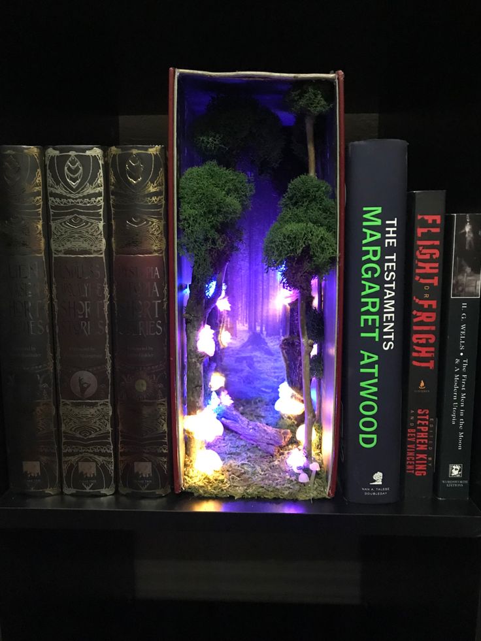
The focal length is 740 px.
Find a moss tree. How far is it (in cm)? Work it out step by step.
Position in the image: (303, 261)
Endpoints: (303, 177), (309, 459)
Size in the image = √((309 − 303)² + (459 − 177)²) = 282 px
Real size ≈ 18.5 cm
Distance = focal length × real size / size in the image = 740 × 18.5 / 282 = 48.5 cm
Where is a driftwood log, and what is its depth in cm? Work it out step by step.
Position in the image: (255, 431)
Endpoints: (218, 414), (286, 444)
Size in the image = √((286 − 218)² + (444 − 414)²) = 74 px
Real size ≈ 5.7 cm
Distance = focal length × real size / size in the image = 740 × 5.7 / 74 = 57.0 cm
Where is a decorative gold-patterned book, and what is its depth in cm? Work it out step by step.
Position in the image: (138, 317)
Endpoints: (136, 147), (144, 495)
Size in the image = √((144 − 136)² + (495 − 147)²) = 348 px
Real size ≈ 23.6 cm
Distance = focal length × real size / size in the image = 740 × 23.6 / 348 = 50.2 cm
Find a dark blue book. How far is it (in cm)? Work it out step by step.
Position in the image: (373, 320)
Endpoints: (370, 500), (378, 140)
Size in the image = √((378 − 370)² + (500 − 140)²) = 360 px
Real size ≈ 23.8 cm
Distance = focal length × real size / size in the image = 740 × 23.8 / 360 = 48.9 cm
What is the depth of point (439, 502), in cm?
50.5
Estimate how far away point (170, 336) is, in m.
0.495
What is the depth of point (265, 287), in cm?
58.7
